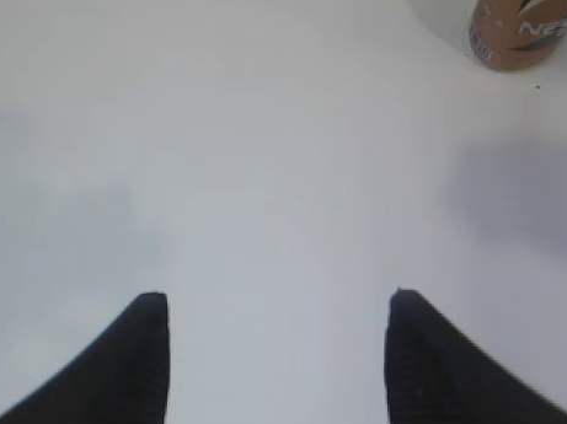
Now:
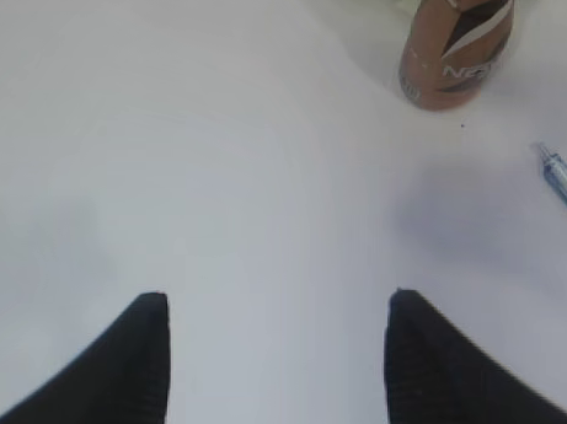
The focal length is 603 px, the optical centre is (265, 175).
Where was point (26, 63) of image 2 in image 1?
[91, 31]
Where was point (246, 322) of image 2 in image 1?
[309, 287]
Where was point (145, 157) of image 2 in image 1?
[207, 123]
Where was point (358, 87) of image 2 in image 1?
[425, 49]
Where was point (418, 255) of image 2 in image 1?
[488, 222]
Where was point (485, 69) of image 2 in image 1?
[565, 25]
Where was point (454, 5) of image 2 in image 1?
out of view
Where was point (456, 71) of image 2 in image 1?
[534, 28]
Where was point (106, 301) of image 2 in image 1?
[171, 264]
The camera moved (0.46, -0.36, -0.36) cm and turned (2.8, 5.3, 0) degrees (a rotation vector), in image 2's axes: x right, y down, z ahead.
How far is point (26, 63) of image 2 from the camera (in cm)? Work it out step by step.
Match in image 1: (91, 31)
Lens distortion: small
With the camera's turn undone = (91, 31) rotated by (-2.8, -5.3, 0) degrees = (31, 58)
Shift in x = 31 − 26 = 5 px, too small to triangulate
Depth by eye ≈ 46.0 cm
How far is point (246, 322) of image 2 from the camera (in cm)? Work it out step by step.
Match in image 1: (309, 287)
Lens distortion: small
With the camera's turn undone = (309, 287) rotated by (-2.8, -5.3, 0) degrees = (253, 317)
Shift in x = 253 − 246 = 7 px, too small to triangulate
Depth by eye ≈ 38.7 cm
